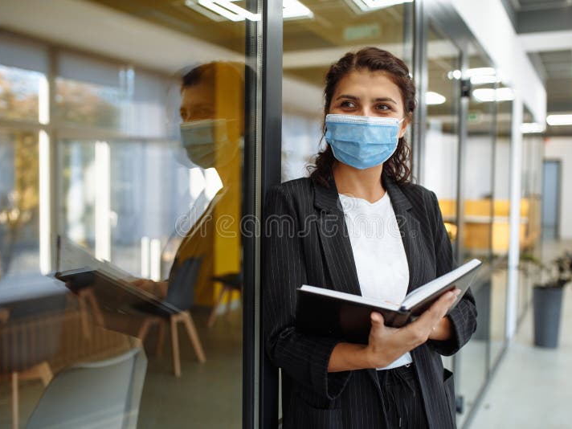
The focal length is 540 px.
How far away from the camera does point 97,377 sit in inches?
54.1

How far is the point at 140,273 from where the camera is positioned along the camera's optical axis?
1.56 metres

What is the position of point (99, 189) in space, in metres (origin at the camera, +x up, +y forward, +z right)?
(0.37, 7.95, -2.75)

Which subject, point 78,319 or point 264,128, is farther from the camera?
point 78,319

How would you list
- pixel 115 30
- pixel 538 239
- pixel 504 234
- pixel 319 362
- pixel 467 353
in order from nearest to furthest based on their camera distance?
pixel 319 362 < pixel 467 353 < pixel 504 234 < pixel 115 30 < pixel 538 239

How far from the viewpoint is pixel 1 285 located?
5.75 metres

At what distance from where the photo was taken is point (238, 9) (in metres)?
1.36

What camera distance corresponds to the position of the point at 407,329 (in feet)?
3.40

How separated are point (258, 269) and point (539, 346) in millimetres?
5219

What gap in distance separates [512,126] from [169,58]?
4.19 m

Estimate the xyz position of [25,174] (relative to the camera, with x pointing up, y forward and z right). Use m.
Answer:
(0.54, 7.36, -3.54)

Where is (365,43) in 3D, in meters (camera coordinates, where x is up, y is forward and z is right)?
(0.86, 2.69, 0.40)

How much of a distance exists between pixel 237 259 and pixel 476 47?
2631 mm

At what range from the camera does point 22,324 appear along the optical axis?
4.77 meters

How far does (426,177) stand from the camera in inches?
103

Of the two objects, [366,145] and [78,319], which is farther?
[78,319]

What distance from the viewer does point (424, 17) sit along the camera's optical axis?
248 cm

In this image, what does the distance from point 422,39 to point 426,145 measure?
505 mm

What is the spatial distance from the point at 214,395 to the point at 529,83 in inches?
261

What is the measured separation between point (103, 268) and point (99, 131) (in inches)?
286

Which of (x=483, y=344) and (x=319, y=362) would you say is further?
(x=483, y=344)

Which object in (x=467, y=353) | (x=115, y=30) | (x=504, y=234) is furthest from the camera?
(x=115, y=30)

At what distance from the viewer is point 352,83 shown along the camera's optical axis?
4.17 feet
